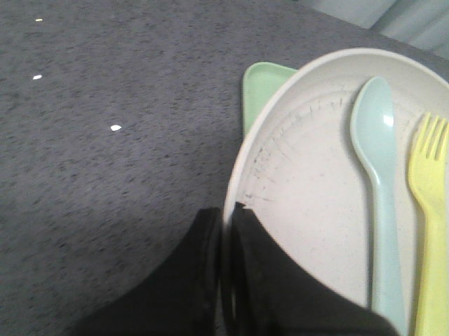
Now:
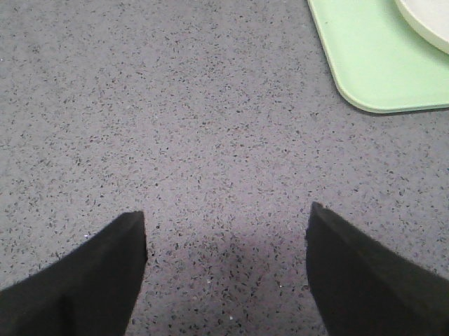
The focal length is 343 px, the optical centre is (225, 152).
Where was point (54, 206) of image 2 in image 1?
out of view
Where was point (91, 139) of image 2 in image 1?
out of view
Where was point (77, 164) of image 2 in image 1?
out of view
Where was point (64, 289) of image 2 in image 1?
on the gripper
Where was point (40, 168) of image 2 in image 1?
out of view
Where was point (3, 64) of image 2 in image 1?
out of view
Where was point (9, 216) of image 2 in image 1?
out of view
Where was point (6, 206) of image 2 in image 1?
out of view
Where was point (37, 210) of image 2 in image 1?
out of view
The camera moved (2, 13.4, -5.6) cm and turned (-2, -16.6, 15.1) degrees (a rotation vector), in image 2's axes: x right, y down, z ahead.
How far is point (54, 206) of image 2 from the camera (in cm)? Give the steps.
In image 1: out of view, so can't triangulate
Depth by eye ≈ 25.4 cm
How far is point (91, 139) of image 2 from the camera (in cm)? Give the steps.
In image 1: out of view, so can't triangulate
Depth by eye ≈ 28.1 cm
